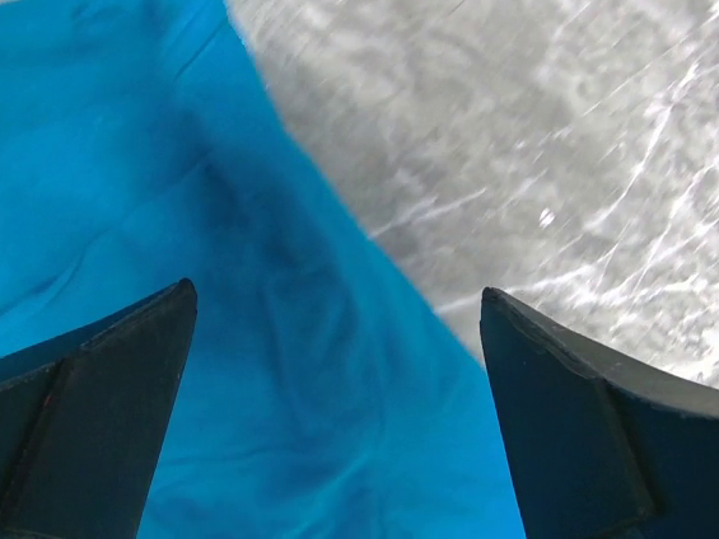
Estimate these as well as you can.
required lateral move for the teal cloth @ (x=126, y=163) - Left
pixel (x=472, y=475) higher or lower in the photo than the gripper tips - Lower
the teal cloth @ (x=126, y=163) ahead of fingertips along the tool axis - 41 mm
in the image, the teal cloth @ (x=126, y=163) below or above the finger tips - Above
